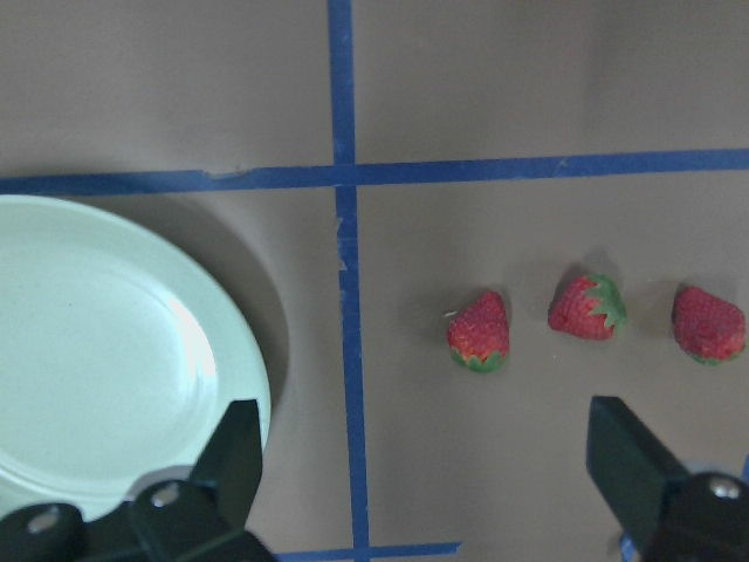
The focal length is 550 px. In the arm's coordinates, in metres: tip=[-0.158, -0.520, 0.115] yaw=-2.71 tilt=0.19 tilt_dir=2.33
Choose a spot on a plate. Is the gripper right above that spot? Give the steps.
Plate: pixel (129, 350)
Spot straight below the gripper: (397, 269)
Offset right in the picture ≈ -0.133 m
Offset up in the picture ≈ -0.036 m
Picture right, in the arm's axes = (cos(yaw), sin(yaw)) = (cos(-2.71), sin(-2.71)) = (-0.908, -0.418)
Picture up, in the arm's axes = (-sin(yaw), cos(yaw)) = (0.418, -0.908)
Move = offset right × picture right + offset up × picture up = -0.133 × (-0.908, -0.418) + (-0.036) × (0.418, -0.908) = (0.106, 0.088) m
Goal = tip + move = (-0.158, -0.520) + (0.106, 0.088) = (-0.052, -0.432) m
Length of the move = √(0.106² + 0.088²) = 0.138 m
Lined up (within 0.02 m)? 0.138 ≥ 0.02, so no
